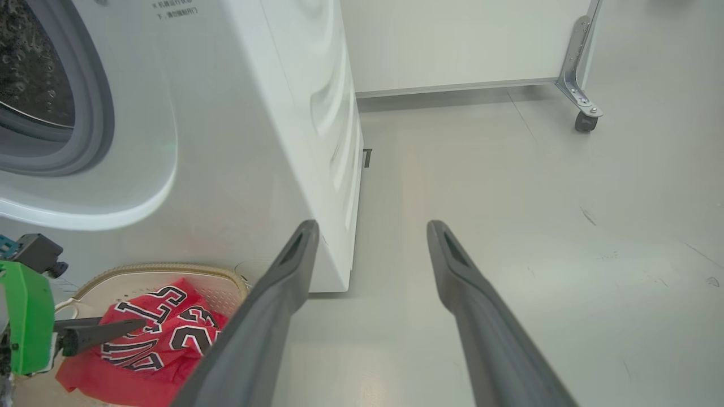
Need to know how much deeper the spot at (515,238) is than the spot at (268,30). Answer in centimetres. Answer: 29.2 cm
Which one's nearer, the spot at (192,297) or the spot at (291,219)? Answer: the spot at (291,219)
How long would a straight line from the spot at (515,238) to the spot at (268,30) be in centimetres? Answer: 50.0 cm
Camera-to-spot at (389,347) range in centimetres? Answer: 41.4 cm
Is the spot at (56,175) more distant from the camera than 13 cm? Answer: yes
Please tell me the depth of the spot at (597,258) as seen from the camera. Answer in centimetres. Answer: 45.8 cm
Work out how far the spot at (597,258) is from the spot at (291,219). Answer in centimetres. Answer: 50.8 cm
